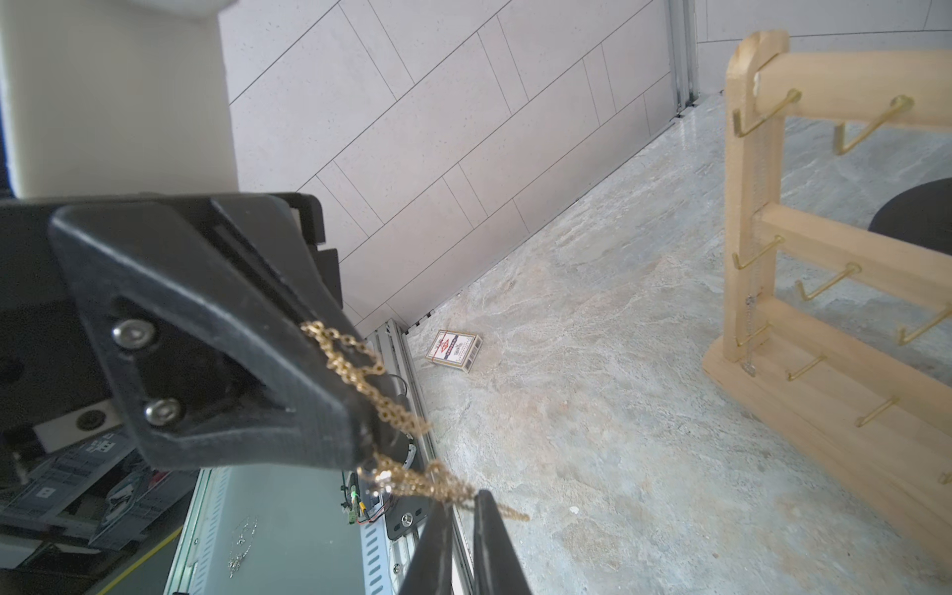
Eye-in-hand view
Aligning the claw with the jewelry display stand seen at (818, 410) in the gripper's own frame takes 12.0 in right and 4.2 in down.
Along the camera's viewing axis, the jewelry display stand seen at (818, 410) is 11.3 in out.
